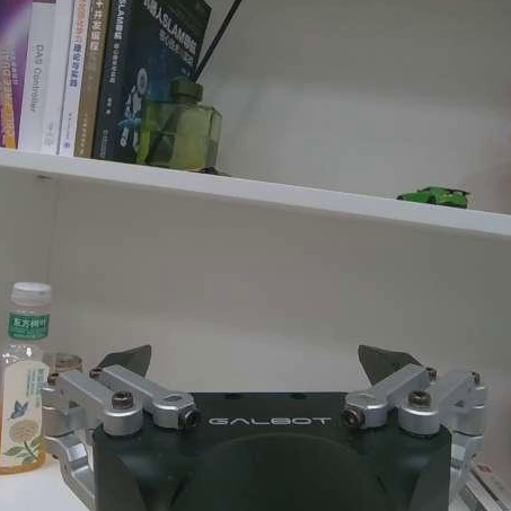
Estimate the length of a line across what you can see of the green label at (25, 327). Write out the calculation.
True size ≈ 3.9 cm
Edges: (8, 327), (47, 327)
Apparent size = 47 - 8 = 39 px
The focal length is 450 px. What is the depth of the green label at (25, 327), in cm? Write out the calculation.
Depth = focal length * true size / apparent size = 450 * 3.9 / 39 = 45.0 cm
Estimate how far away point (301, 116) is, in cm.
63.4
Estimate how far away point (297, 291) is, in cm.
65.1
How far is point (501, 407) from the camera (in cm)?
62.6
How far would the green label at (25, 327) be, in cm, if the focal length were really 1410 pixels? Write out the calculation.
Depth = focal length * true size / apparent size = 1410 * 3.9 / 39 = 141.0 cm
